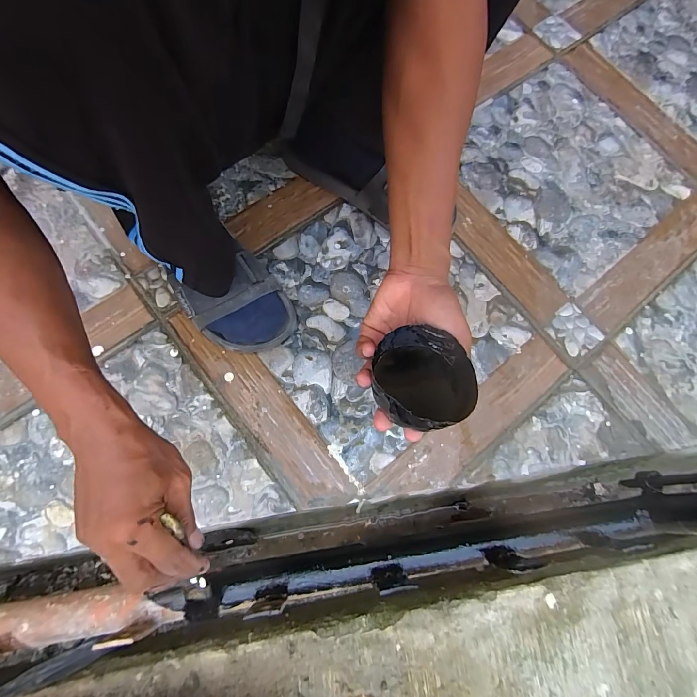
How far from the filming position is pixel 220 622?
1.476ft

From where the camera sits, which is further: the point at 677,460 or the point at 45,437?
the point at 677,460

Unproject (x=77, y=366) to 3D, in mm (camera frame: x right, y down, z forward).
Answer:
(-205, 14, 274)

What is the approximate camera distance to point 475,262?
0.532 metres

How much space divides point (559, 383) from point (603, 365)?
7.3 cm

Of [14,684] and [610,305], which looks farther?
[610,305]

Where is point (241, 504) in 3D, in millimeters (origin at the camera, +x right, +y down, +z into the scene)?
(-127, 185, 428)

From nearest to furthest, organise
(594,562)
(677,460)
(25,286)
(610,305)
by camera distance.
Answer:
(25,286)
(594,562)
(610,305)
(677,460)

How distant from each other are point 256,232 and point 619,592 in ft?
2.163

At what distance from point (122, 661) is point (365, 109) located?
26.27 inches

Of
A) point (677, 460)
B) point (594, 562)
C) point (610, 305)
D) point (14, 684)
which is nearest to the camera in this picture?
point (14, 684)

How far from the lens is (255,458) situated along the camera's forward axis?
1.453ft

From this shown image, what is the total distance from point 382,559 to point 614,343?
1.429 ft

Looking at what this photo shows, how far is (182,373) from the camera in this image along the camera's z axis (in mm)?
460

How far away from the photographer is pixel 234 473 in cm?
43.6

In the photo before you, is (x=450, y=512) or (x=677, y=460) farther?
(x=677, y=460)

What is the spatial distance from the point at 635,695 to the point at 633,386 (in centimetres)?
36.0

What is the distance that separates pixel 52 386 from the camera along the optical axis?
268 mm

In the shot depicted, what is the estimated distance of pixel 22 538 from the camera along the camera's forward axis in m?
0.399

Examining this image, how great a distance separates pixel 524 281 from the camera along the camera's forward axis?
53.0 cm

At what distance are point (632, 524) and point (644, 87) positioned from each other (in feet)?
2.429

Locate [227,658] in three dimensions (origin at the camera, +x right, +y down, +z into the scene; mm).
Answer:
(-131, 336, 392)

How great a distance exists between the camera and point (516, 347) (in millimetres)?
504
